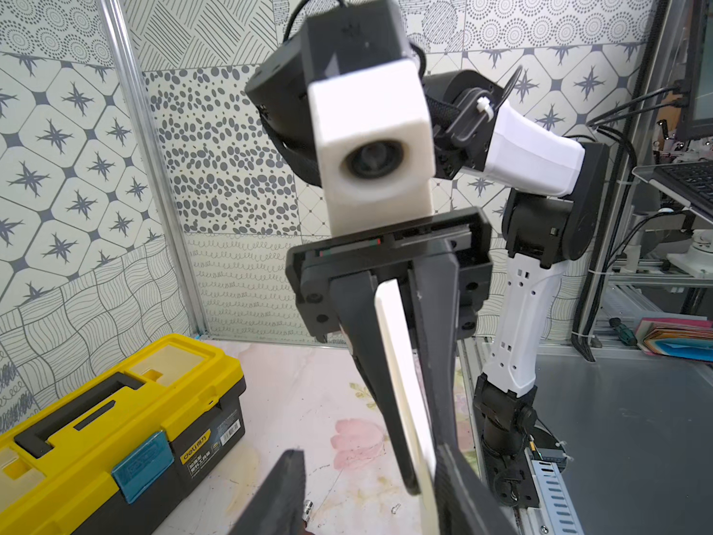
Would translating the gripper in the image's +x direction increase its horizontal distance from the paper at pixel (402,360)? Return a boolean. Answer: false
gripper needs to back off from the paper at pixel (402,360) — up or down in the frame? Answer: down
